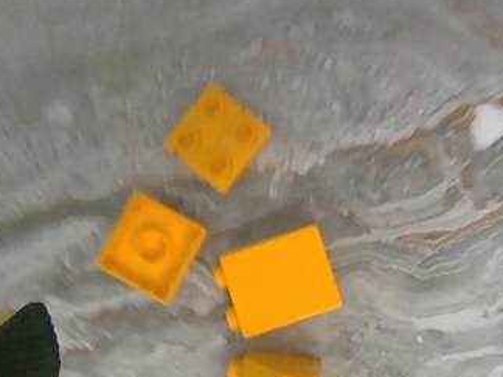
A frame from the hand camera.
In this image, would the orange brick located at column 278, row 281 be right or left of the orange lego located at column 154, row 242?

right

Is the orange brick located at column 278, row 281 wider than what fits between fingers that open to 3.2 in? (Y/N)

N

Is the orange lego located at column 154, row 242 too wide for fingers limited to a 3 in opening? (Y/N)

N

